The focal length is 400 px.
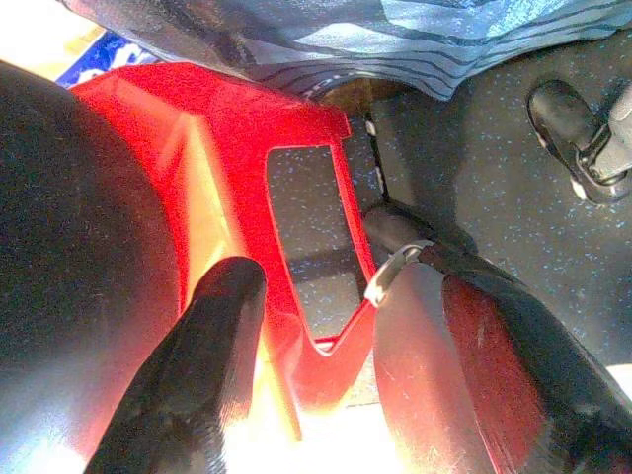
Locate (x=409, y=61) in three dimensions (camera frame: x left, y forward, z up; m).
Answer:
(-0.088, 0.392, 0.171)

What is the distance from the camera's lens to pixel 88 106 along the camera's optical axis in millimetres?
215

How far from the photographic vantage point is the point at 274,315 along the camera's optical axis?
242 mm

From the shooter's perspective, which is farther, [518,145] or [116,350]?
[518,145]

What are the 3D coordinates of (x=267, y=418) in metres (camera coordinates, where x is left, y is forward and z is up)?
(0.029, 0.227, -0.103)

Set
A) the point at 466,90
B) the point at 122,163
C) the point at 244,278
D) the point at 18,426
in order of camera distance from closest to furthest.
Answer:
the point at 244,278 → the point at 18,426 → the point at 122,163 → the point at 466,90

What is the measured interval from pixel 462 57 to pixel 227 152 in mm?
263

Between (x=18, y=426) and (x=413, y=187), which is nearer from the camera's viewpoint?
(x=18, y=426)

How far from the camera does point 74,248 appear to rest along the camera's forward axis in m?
0.156

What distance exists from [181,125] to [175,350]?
6.87 inches

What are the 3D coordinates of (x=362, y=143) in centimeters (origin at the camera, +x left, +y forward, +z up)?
(-6.8, 62.3, 14.3)

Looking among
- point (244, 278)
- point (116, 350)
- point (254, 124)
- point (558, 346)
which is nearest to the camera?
point (558, 346)

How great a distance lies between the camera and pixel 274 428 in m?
0.230

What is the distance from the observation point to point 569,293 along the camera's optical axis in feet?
1.995

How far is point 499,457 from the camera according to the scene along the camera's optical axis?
0.233 ft

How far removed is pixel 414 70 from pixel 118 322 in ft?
1.231

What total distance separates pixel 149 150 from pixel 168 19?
0.152 metres

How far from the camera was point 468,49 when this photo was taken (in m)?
0.361

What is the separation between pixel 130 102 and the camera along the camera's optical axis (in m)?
0.216

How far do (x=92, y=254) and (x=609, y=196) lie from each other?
623 millimetres

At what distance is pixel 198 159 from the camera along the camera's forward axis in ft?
0.709

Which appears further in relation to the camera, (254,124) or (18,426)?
(254,124)

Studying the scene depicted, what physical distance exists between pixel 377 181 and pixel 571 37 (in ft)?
0.983
